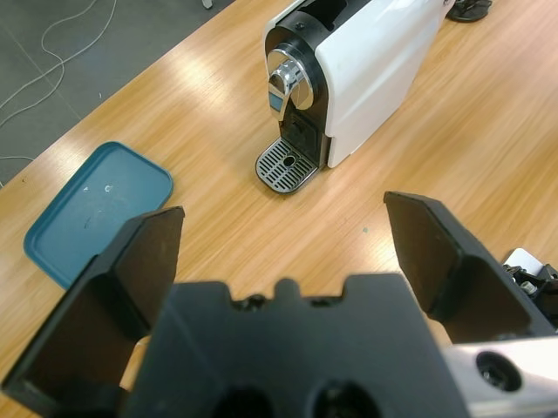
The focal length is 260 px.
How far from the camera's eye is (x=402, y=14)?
0.822ft

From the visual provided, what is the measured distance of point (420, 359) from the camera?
43 millimetres

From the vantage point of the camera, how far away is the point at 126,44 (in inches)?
61.46

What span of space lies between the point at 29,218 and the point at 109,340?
0.541 metres

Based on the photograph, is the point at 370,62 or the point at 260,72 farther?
the point at 260,72

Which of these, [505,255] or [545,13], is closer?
[505,255]

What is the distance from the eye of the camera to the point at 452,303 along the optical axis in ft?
0.262

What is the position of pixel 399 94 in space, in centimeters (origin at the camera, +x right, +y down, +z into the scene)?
(17.5, -20.0, 39.3)

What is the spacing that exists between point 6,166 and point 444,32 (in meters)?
2.074

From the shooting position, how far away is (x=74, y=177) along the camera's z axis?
443 millimetres

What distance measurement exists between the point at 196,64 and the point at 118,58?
1494 mm

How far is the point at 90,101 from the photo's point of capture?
146.6cm

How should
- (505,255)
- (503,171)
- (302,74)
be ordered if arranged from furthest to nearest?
(503,171) → (505,255) → (302,74)

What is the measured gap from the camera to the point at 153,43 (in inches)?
60.94

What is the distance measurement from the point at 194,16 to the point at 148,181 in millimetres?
1701

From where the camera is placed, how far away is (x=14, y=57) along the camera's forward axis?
163.0cm

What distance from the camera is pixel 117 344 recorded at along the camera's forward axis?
0.248ft

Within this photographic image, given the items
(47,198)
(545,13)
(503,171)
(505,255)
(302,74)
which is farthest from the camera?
(545,13)

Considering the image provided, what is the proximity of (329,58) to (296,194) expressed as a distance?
215 mm

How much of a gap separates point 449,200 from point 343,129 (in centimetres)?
20.7

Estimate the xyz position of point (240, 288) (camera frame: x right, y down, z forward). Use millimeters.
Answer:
(-66, 94, 385)

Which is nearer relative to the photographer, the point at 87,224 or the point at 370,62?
the point at 370,62

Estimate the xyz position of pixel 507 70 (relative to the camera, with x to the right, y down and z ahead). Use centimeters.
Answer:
(39.9, -27.7, 45.0)
